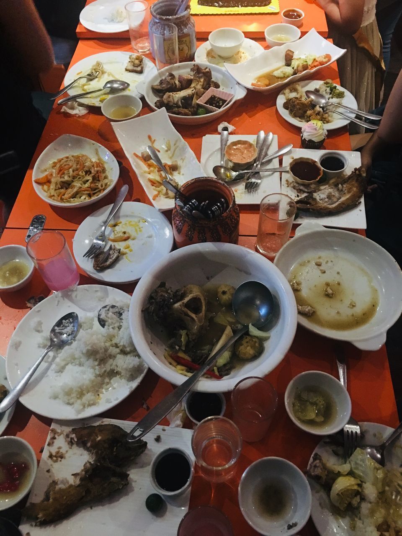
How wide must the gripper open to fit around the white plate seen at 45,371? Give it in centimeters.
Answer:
about 22.6 cm
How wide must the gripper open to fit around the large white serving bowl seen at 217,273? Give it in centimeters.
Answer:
about 25.0 cm
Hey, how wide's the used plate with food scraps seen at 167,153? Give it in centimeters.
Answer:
about 13.0 cm
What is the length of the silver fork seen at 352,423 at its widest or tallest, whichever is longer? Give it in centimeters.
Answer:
about 16.6 cm
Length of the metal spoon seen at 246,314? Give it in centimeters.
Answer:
about 30.6 cm
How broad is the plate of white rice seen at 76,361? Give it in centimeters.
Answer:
about 23.6 cm
